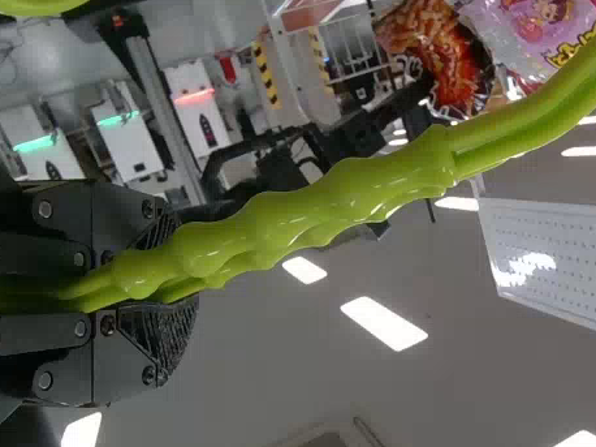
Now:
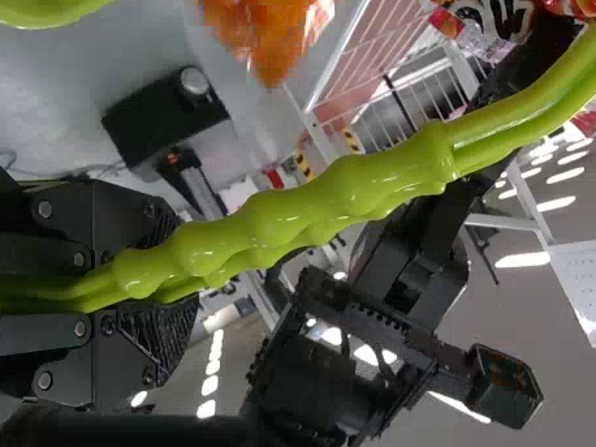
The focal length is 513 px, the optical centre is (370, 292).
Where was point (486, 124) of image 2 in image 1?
moved
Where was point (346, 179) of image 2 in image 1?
moved
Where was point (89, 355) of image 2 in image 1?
on the gripper
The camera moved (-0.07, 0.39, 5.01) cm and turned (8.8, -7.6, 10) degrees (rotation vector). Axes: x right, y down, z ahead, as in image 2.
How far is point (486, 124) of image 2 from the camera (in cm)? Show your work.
Same point in image 1: it moved, so can't triangulate
Estimated depth ≈ 13.0 cm
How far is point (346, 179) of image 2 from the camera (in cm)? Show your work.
Same point in image 1: it moved, so can't triangulate
Estimated depth ≈ 13.0 cm
